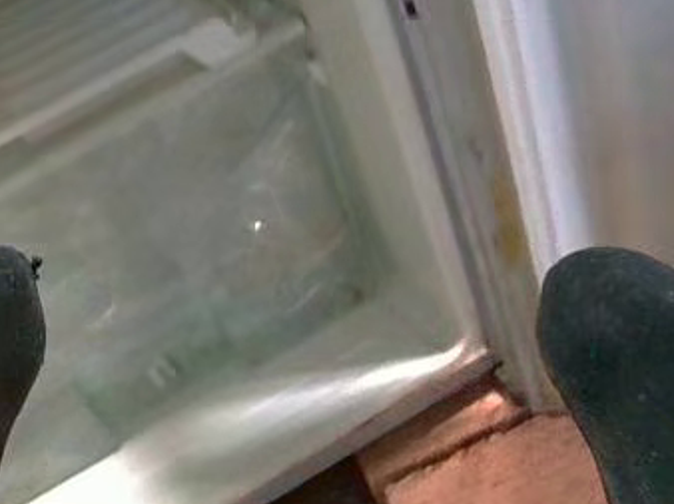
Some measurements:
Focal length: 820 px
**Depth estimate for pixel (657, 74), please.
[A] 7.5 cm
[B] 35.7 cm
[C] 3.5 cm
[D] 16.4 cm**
B

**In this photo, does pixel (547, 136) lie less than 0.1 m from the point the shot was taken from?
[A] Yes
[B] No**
B

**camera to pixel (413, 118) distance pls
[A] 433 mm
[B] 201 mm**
A

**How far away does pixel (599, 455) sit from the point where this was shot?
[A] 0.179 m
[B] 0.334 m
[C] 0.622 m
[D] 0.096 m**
D

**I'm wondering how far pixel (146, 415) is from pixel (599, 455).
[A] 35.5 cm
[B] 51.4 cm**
B

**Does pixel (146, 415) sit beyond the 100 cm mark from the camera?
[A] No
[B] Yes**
A

